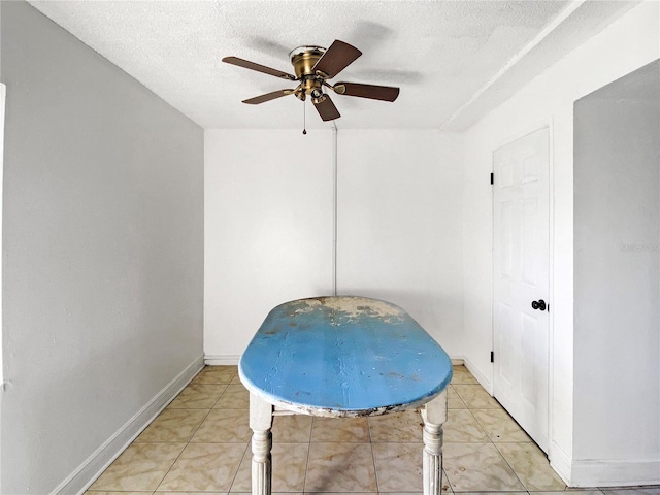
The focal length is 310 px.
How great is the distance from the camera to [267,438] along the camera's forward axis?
4.18ft

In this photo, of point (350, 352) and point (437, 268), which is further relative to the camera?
point (437, 268)

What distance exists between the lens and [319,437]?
206 cm

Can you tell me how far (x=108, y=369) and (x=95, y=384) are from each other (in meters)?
0.11

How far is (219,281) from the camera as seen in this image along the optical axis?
3.16 m

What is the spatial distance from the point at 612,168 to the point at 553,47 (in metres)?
0.72

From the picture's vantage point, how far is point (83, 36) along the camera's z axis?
1609 mm

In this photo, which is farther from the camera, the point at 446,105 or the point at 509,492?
the point at 446,105

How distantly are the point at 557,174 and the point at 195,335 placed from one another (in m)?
3.17

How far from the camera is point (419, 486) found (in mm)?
1663

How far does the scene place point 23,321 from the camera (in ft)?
4.41

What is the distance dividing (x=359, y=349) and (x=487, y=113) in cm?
230

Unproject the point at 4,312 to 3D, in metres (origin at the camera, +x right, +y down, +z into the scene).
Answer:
(-1.35, 0.27, 1.27)

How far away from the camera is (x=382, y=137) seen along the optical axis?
3.11 metres

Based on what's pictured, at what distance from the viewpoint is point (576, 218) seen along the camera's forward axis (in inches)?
63.7

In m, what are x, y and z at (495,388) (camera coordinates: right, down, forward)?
(1.37, 1.16, 2.53)

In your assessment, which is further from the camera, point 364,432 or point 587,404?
point 364,432

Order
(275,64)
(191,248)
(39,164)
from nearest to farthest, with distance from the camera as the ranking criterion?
(39,164), (275,64), (191,248)

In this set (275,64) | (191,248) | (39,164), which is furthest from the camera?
(191,248)

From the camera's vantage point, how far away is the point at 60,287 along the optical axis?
1518 millimetres

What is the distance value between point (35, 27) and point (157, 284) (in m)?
1.59

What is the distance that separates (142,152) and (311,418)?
7.51 ft

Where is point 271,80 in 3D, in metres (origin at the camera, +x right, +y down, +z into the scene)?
(-0.40, -1.13, 2.08)
